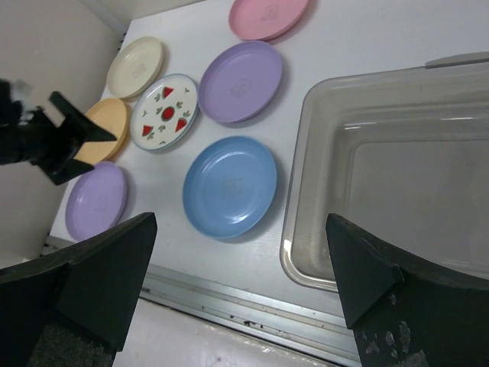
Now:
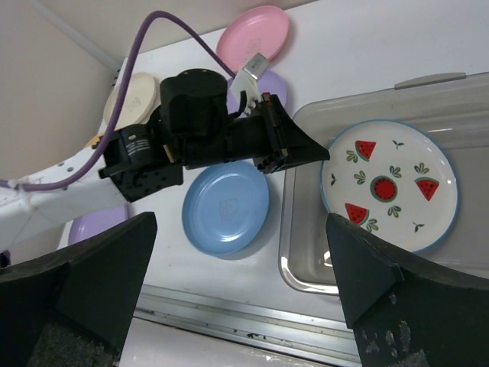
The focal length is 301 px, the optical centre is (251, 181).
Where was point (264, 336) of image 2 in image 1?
[262, 325]
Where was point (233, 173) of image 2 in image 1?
[239, 151]
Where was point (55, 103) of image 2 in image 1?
[56, 65]
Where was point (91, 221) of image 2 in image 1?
[89, 192]
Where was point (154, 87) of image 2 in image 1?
[161, 53]
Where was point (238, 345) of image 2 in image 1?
[233, 332]
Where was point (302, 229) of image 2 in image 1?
[310, 218]
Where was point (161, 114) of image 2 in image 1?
moved
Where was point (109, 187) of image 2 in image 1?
moved
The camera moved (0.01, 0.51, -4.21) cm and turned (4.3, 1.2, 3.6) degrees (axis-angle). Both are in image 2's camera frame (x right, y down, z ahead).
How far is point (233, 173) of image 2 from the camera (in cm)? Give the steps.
In image 1: (239, 151)
Lens distortion: small
Without the rotation = (239, 151) rotated by (-4.3, -1.2, -3.6) degrees = (232, 175)
Parallax in y = 175 − 173 = 2 px, too small to triangulate
Depth ≈ 63.2 cm
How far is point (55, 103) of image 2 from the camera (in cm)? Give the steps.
In image 1: (56, 65)
Lens distortion: small
Without the rotation = (56, 65) rotated by (-4.3, -1.2, -3.6) degrees = (46, 101)
Parallax in x = 46 − 55 = -9 px, too small to triangulate
Depth ≈ 87.5 cm
